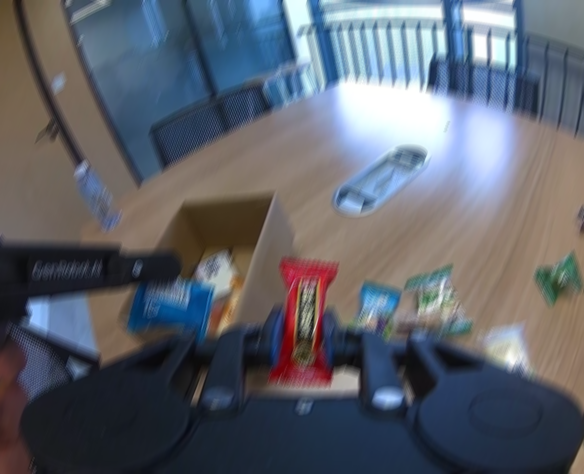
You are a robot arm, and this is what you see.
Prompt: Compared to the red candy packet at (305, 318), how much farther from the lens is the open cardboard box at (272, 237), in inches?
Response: It's 7.8 inches farther away.

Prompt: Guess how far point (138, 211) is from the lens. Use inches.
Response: 25.8 inches, roughly.

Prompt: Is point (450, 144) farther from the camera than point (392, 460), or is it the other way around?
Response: Looks like point (450, 144).

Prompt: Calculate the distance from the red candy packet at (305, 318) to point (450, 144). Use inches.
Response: About 23.5 inches, straight-line.

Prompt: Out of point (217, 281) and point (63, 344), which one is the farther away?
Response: Point (63, 344) is more distant.

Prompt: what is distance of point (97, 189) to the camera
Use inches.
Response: I'd say 22.8 inches.

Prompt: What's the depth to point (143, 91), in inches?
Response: 65.1 inches or so.

